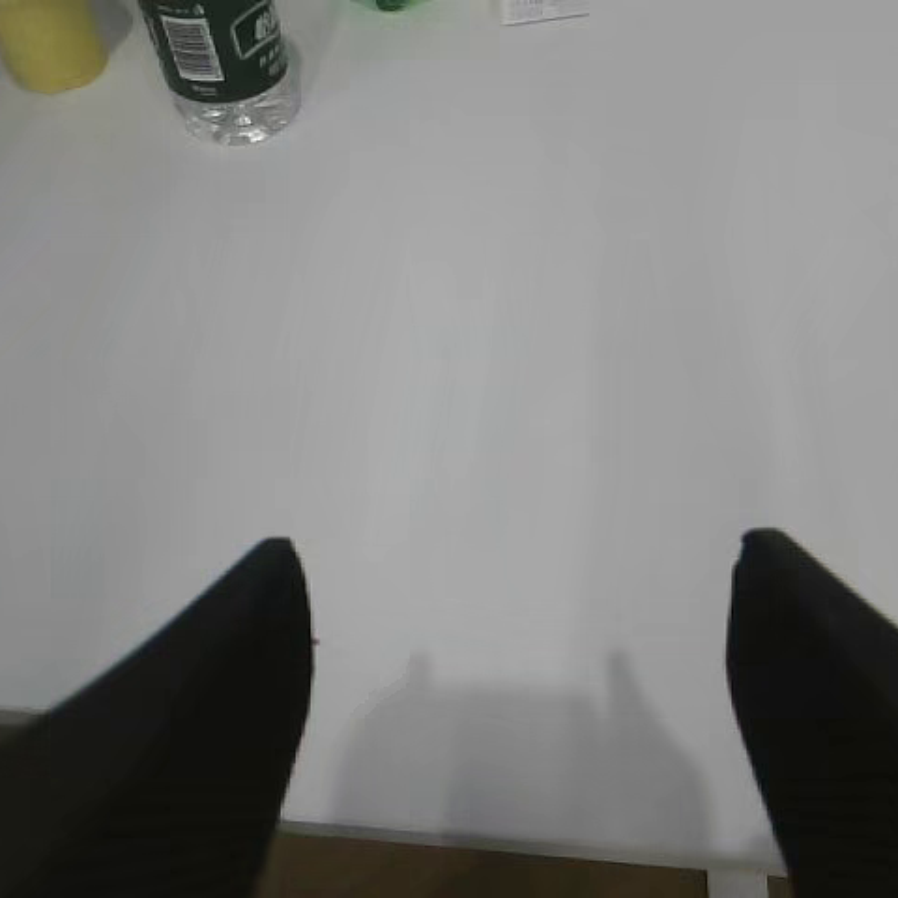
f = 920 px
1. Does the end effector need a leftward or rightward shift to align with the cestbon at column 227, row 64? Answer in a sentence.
Pretty sure it's left.
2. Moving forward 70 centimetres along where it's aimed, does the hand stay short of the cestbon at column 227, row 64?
no
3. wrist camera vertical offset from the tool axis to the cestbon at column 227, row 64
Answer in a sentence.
It's 4.7 centimetres up.
